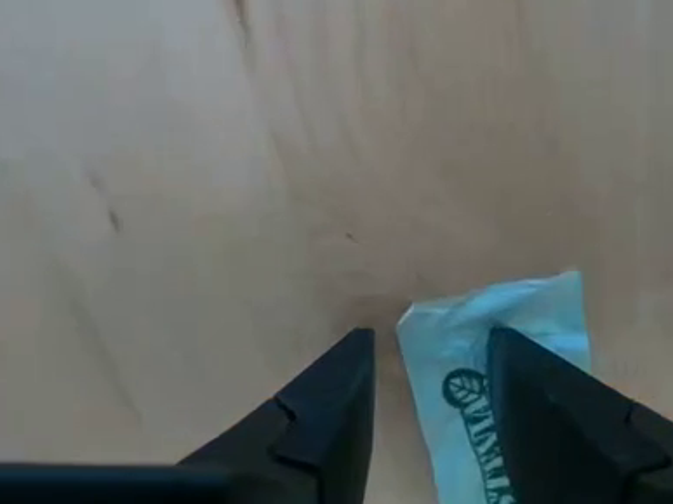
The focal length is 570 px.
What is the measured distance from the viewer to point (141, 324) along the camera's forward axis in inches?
4.26

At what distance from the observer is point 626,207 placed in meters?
0.094

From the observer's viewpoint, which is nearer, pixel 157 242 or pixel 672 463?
pixel 672 463

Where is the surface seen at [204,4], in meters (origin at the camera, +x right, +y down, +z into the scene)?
(-0.021, -0.040, 0.092)

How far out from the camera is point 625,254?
0.314 feet

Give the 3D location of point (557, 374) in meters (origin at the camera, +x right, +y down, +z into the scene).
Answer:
(0.032, 0.018, 0.081)

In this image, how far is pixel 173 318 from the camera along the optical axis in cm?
10.7

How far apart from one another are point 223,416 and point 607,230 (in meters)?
0.080

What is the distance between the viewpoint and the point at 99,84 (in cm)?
9.8

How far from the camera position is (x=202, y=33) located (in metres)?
0.094

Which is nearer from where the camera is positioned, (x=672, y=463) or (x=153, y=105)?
(x=672, y=463)

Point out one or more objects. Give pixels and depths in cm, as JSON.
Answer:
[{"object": "packet", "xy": [472, 338], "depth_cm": 10.3}]

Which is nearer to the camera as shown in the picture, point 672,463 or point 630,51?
point 672,463

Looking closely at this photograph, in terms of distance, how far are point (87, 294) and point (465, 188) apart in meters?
0.072

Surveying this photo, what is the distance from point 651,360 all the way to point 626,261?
20 millimetres

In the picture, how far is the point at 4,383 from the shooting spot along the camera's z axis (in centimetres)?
11.5

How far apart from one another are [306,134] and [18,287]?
6.3 cm

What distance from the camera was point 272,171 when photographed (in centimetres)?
9.8
